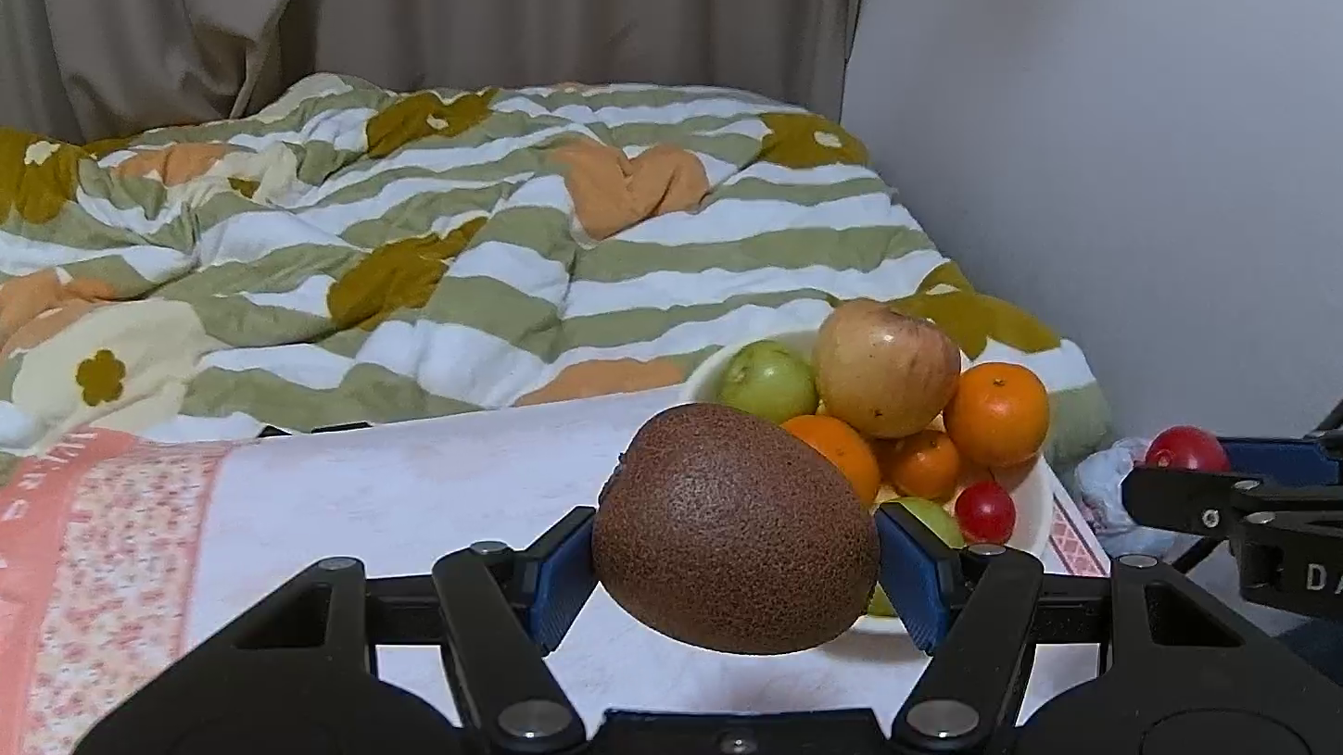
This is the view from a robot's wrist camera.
As the camera sees it, on which side, left or right, is the red cherry tomato near <985, 509> free to be touched without a sideways swipe also catching the brown kiwi?
1) right
2) left
1
If this were one lens of a stereo pair, which would show the smaller disparity between left and right images: the red cherry tomato near <985, 509> or the brown kiwi?
1) the brown kiwi
2) the red cherry tomato
2
Is the red cherry tomato near <985, 509> closer to the image's right edge than to its left edge?
1) no
2) yes
2
